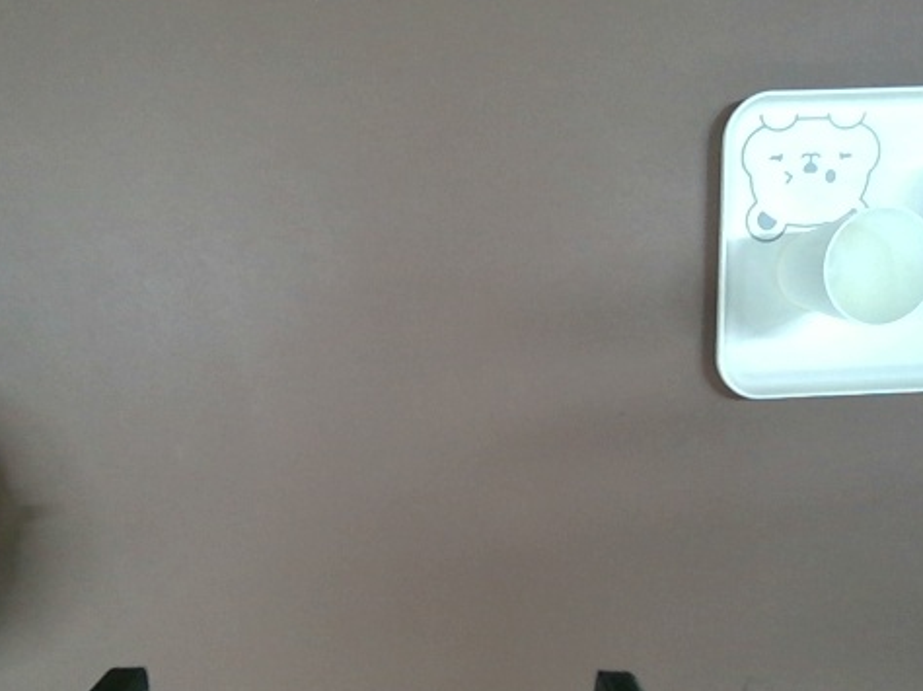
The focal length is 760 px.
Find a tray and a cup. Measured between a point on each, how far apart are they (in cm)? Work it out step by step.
Tray: pixel (922, 150), depth ~ 55.0 cm
Cup: pixel (865, 267), depth ~ 50.5 cm
Offset across the image ~ 11.8 cm
Depth offset = 55.0 - 50.5 = 4.5 cm
Total distance = sqrt(offset across the image**2 + depth offset**2) = sqrt(11.8**2 + 4.5**2) = 12.6 cm
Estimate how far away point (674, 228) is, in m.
0.56
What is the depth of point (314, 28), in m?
0.53
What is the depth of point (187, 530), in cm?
58.9
